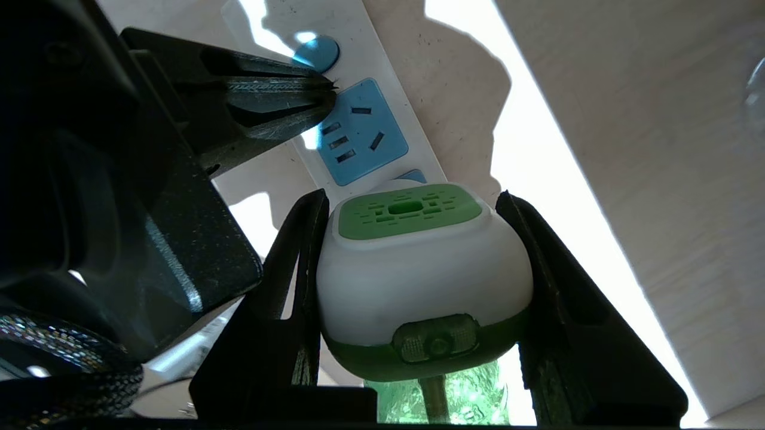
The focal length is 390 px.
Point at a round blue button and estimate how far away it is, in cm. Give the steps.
Pixel: (317, 54)
Endpoints: (300, 46), (337, 59)
Size in pixels = sqrt((337 - 300)^2 + (59 - 46)^2) = 39 px
Actual size ≈ 2.0 cm
Depth = focal length * actual size / size in pixels = 390 * 2.0 / 39 = 20.0 cm
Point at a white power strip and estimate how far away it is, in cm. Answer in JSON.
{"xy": [336, 18], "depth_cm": 20.0}
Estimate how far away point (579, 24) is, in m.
0.196
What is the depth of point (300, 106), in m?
0.168
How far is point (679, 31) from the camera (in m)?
0.191
